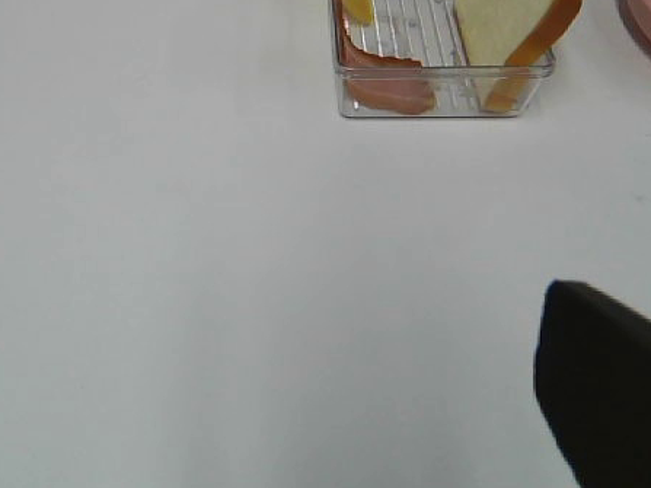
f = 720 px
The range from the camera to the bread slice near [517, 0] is 44.6 cm.
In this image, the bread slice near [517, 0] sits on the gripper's right.
